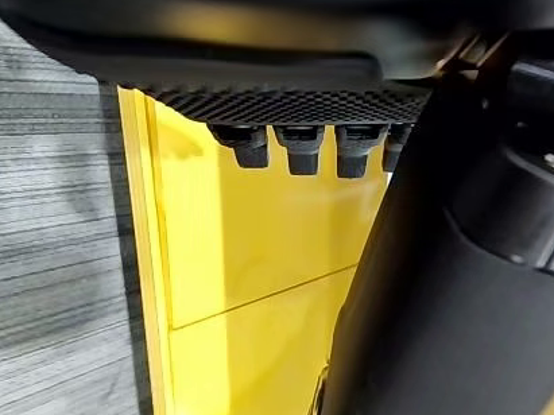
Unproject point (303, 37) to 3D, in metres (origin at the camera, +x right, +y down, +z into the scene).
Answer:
(0.004, -0.025, 0.060)

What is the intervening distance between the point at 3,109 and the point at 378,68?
601mm

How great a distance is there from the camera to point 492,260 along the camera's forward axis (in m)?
0.069

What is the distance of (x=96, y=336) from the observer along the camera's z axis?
0.658 m

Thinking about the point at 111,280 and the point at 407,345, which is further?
the point at 111,280

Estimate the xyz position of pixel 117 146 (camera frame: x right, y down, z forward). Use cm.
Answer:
(-22.9, -9.1, 63.0)

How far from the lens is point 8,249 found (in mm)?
574

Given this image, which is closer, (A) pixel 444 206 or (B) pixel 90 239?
(A) pixel 444 206

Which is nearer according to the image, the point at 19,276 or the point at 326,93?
the point at 326,93

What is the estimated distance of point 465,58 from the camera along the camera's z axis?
64 mm

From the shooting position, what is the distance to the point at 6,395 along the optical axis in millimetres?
597

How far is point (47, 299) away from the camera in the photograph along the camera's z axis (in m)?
0.610

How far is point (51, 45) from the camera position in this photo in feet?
0.217

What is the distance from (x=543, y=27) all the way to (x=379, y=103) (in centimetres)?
3.9

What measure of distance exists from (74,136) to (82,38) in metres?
0.589

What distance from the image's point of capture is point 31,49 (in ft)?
1.802

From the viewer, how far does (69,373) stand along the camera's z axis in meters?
0.643

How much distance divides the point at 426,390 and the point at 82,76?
0.616 metres

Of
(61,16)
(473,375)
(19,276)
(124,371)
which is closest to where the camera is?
(61,16)

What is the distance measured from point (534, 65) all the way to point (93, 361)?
72.6 cm

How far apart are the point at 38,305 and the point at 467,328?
64.7 centimetres

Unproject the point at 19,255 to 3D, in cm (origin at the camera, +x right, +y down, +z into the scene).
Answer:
(-33.2, 6.2, 58.1)

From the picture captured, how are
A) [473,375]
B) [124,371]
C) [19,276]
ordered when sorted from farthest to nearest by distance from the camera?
[124,371], [19,276], [473,375]
